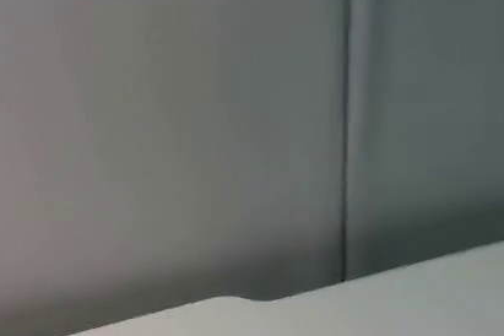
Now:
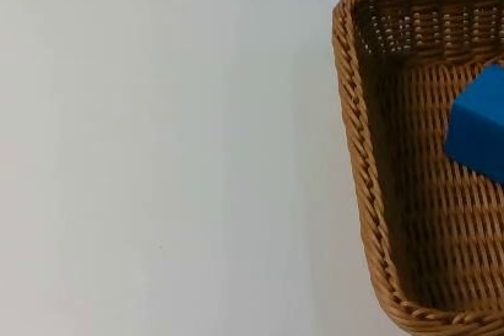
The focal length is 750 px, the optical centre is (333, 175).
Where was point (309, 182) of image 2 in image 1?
out of view
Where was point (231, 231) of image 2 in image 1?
out of view
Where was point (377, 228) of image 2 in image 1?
out of view
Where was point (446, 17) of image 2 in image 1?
out of view
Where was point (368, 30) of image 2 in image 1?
out of view
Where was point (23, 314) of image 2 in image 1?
out of view
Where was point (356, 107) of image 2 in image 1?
out of view
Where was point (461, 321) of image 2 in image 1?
out of view
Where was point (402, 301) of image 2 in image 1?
out of view
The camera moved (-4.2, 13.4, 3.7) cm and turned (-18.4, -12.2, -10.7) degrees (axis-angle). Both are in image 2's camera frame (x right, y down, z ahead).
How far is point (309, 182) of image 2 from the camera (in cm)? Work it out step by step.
Same point in image 1: out of view, so can't triangulate
Depth ≈ 52.0 cm
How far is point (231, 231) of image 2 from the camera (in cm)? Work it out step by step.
Same point in image 1: out of view, so can't triangulate
Depth ≈ 49.3 cm
